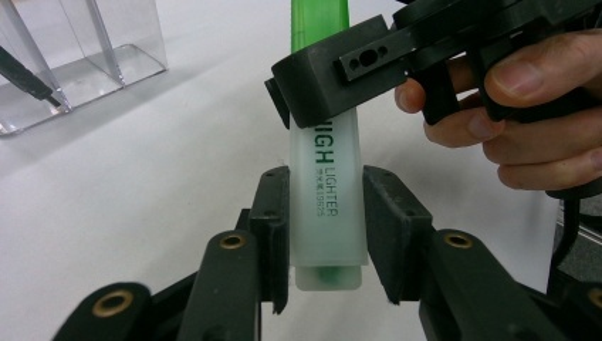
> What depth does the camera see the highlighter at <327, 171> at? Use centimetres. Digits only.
9
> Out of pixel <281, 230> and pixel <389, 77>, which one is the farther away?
pixel <389, 77>
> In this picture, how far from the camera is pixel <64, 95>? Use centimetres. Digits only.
21
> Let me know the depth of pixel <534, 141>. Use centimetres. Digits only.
15
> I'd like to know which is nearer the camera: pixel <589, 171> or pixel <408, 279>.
pixel <408, 279>
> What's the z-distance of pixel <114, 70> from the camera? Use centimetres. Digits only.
23
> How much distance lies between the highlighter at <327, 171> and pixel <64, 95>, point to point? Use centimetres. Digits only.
21
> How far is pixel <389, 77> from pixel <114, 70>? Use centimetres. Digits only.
22
